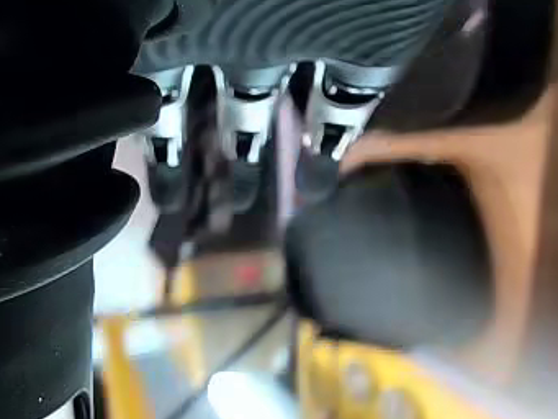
distance the surface at x=38, y=275 to the surface at x=61, y=161 (cm) = 1.5
the surface at x=275, y=33 observed depth (cm) = 9.3
real distance the surface at x=74, y=130 to the surface at x=71, y=265 (cm) = 1.9
